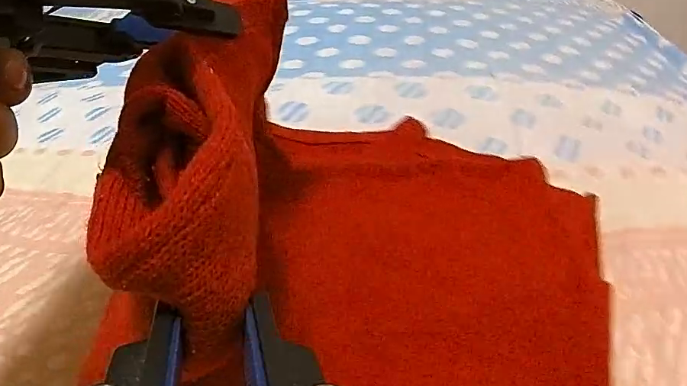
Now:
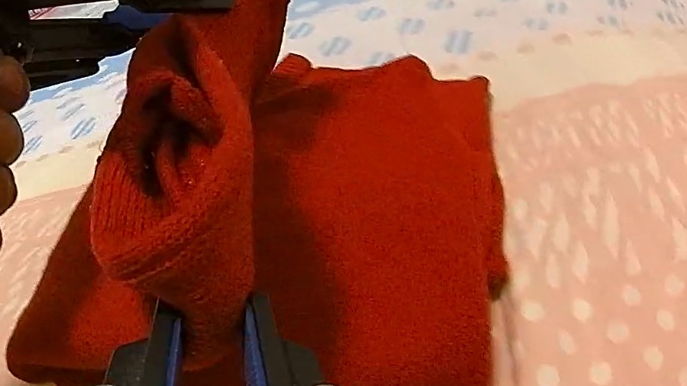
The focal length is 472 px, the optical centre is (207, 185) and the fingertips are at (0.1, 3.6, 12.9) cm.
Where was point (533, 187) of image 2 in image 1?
[627, 316]
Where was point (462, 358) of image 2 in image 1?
out of view
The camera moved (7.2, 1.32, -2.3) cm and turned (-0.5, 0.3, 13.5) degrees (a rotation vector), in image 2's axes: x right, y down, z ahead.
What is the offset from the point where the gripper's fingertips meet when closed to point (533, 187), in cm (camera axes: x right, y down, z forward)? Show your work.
Match in image 1: (627, 316)
Lens distortion: too large to triangulate
Depth by eye ≈ 18.4 cm
Right of the camera ≈ 15.4 cm
Down from the camera ≈ 0.1 cm
Offset = (right, down, depth) - fingertips = (15.4, 0.1, 18.4) - (0.1, 3.6, 12.9) = (15.3, -3.5, 5.5) cm
Between the fingers? no
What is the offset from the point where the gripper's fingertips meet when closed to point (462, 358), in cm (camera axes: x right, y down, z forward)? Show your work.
Match in image 1: out of view, so can't triangulate
Depth by eye ≈ 12.6 cm
Right of the camera ≈ 8.1 cm
Down from the camera ≈ 5.5 cm
Offset = (right, down, depth) - fingertips = (8.1, 5.5, 12.6) - (0.1, 3.6, 12.9) = (8.0, 1.9, -0.3) cm
Between the fingers? no
